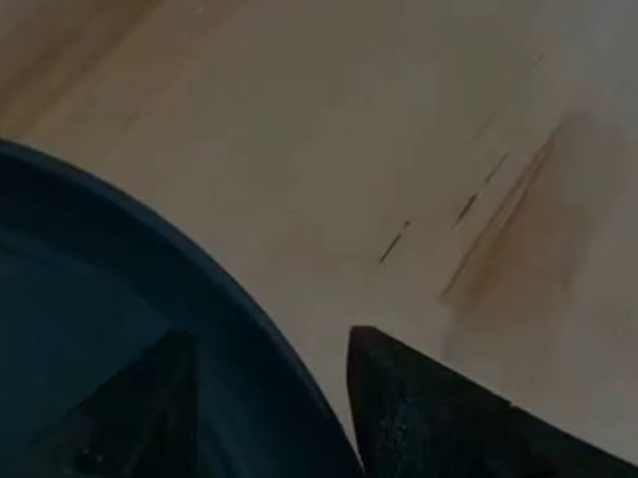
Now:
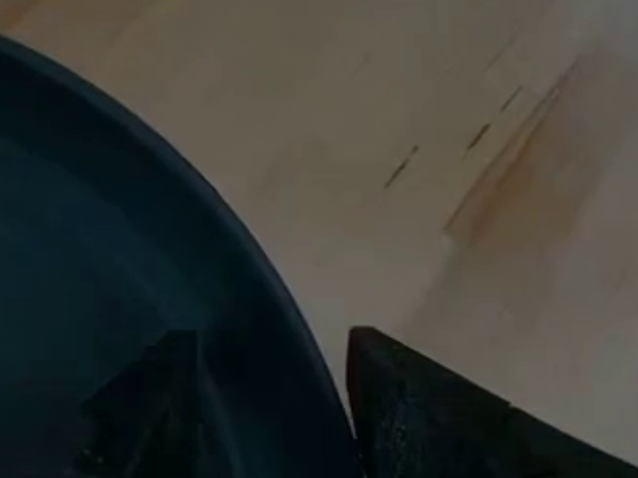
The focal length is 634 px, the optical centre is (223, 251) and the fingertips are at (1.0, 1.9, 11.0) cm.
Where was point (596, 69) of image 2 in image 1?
[578, 135]
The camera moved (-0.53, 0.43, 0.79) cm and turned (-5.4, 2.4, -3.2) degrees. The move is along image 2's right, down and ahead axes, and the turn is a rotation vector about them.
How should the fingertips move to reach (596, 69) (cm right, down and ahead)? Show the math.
Same point in image 1: (578, 135)
Lens distortion: small
With the camera's turn undone = (578, 135) rotated by (5.4, -2.4, 3.2) degrees = (558, 95)
Disparity in x = 558 - 596 = -38 px
Pixels from centre = 558 - 223 = 335 px
Depth = (focal length * move right - pixels from centre * move ahead) / disparity = (634 * (-0.53) - 335 * 0.79) / (-38) = (-336.02 - 264.65) / (-38) = -600.67 / (-38) = 15.8 cm
Right of the camera = (x - centre x) * depth / focal length = (596 - 223) * 15.8 / 634 = 9.3 cm
Down from the camera = (y - centre y) * depth / focal length = (69 - 251) * 15.8 / 634 = -4.5 cm
Offset = (right, down, depth) - fingertips = (9.3, -4.5, 15.8) - (1.0, 1.9, 11.0) = (8.3, -6.4, 4.8) cm
Between the fingers? no
